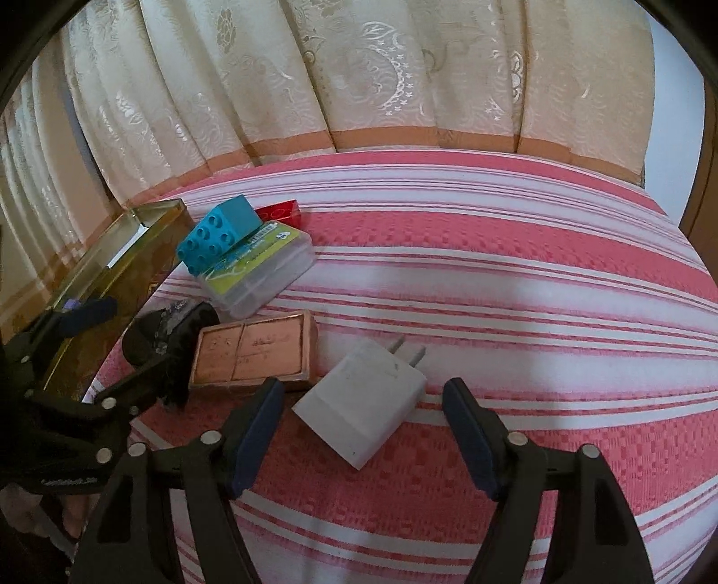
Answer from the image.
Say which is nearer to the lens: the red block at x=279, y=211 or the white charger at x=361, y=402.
white charger
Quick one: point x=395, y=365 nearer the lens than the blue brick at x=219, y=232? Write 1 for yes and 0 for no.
1
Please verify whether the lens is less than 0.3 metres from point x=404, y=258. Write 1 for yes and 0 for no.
1
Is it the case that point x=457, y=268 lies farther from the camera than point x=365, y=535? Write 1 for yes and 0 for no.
1
